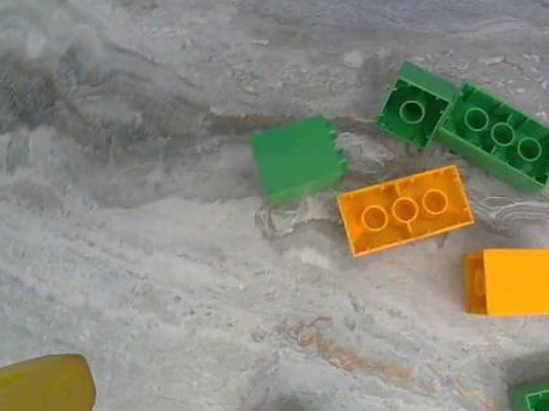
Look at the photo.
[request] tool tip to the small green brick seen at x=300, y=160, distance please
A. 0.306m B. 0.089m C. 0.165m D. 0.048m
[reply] C
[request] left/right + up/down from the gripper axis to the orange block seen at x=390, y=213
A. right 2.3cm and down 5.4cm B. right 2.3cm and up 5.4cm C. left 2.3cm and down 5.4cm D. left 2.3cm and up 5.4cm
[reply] A
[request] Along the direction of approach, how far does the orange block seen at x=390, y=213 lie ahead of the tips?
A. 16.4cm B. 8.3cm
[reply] A
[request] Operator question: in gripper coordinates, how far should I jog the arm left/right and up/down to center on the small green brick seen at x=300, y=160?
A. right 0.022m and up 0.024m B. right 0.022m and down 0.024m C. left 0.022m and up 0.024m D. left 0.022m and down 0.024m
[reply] D
